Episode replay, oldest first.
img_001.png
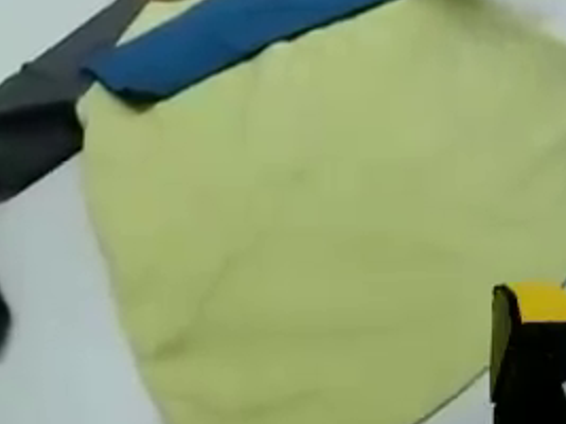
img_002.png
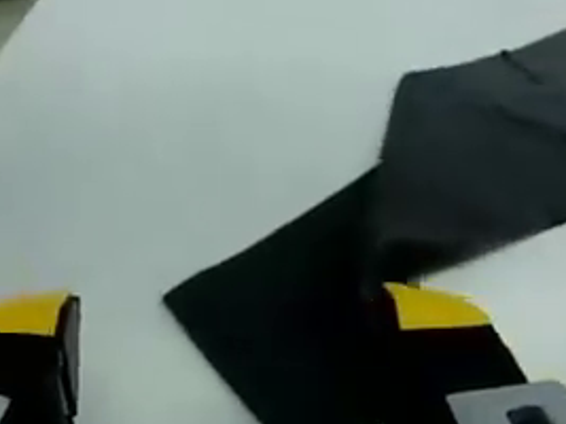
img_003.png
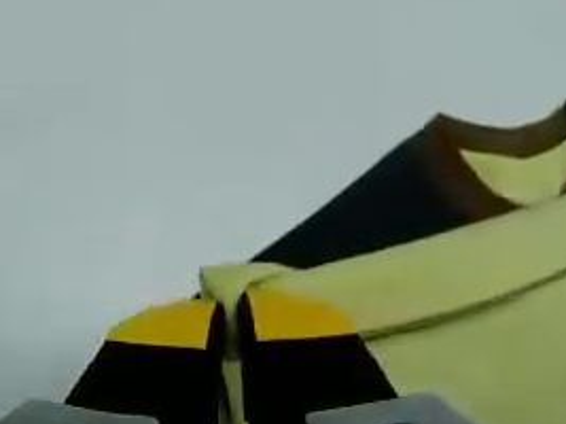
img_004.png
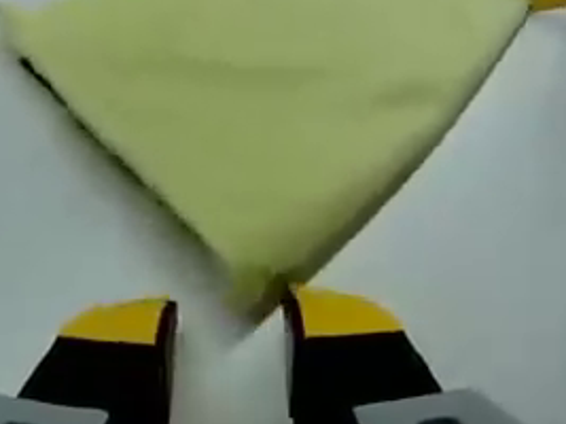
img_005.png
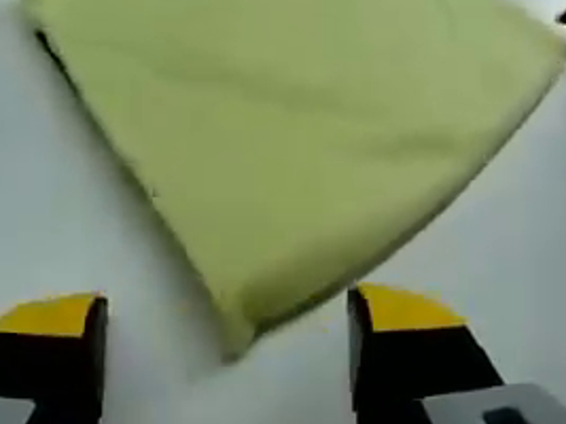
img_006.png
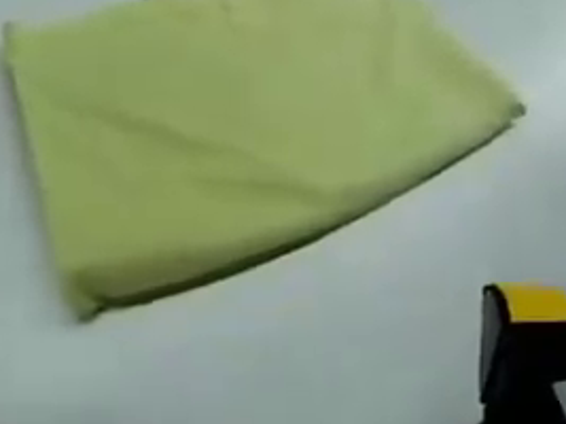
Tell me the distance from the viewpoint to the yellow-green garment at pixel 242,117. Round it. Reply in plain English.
28 cm or so.
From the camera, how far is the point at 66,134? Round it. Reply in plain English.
Depth: 24 cm.
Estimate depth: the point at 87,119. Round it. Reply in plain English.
Approximately 24 cm.
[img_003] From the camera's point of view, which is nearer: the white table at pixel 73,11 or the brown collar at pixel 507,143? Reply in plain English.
The white table is in front.
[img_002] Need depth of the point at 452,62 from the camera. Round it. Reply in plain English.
29 cm.
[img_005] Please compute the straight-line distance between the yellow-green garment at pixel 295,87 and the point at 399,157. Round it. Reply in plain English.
It's about 6 cm.
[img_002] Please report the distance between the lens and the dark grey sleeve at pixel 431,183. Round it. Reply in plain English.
It's roughly 22 cm from the lens.
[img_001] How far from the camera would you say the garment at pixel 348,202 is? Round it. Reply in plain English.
Its depth is about 24 cm.
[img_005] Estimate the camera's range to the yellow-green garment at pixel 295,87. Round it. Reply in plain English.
It's roughly 20 cm from the lens.
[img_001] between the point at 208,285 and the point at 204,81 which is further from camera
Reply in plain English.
The point at 204,81, I'd say.
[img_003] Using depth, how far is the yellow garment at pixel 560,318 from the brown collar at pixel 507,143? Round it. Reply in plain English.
Roughly 10 cm in a straight line.
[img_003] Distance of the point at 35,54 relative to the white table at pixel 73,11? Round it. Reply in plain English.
Roughly 3 cm.
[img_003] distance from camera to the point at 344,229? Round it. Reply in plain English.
About 18 cm.
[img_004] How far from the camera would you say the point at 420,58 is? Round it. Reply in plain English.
23 cm from the camera.
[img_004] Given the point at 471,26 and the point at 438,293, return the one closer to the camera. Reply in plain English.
The point at 438,293.
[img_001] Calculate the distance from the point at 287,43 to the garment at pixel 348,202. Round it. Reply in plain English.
Estimated: 15 cm.
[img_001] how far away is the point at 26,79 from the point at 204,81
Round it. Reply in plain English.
They're about 16 cm apart.
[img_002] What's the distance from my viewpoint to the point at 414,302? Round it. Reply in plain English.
10 cm from the camera.
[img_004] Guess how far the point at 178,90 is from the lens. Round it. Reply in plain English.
Close to 18 cm.
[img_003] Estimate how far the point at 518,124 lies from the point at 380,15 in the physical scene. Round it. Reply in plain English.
approx 10 cm
